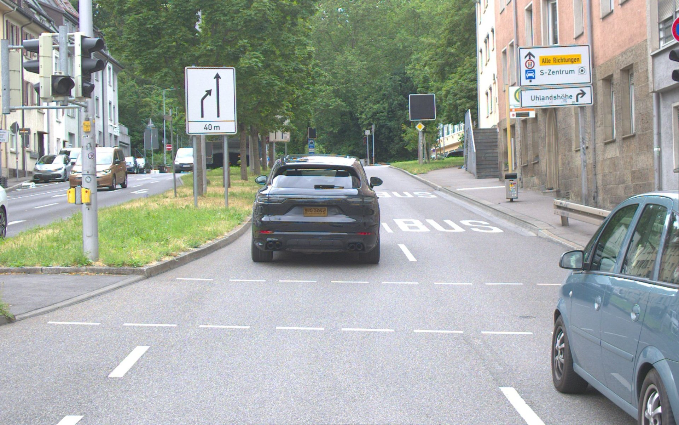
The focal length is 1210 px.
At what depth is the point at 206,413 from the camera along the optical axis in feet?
27.1

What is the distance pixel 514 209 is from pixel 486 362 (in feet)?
65.8

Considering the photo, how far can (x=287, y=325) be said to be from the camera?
12586mm

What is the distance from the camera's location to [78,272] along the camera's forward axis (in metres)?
16.3

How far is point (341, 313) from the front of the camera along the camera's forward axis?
43.8 ft

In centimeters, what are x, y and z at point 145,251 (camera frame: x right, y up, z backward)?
(-279, -62, -1763)

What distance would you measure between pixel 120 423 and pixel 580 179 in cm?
2729

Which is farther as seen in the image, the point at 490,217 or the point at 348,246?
the point at 490,217

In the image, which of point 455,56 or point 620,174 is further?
point 455,56

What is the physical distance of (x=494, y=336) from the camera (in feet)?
39.9

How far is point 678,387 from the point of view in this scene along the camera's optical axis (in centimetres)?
638

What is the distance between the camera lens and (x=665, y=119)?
975 inches

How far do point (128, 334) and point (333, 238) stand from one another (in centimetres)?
615

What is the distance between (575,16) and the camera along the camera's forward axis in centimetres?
3418

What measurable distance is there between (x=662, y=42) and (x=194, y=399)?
1784 centimetres

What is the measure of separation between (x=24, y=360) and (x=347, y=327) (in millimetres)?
3514

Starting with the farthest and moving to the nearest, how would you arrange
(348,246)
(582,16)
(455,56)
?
1. (455,56)
2. (582,16)
3. (348,246)

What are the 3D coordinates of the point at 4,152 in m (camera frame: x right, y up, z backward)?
(-18.09, 3.00, -65.84)

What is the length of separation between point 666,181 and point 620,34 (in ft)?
18.4

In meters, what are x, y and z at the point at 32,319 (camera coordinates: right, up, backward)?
(-3.14, -1.14, -12.47)

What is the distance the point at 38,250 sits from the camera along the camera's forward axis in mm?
17301

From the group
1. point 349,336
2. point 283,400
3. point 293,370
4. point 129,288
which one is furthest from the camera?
point 129,288

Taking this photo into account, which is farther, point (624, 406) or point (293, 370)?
point (293, 370)
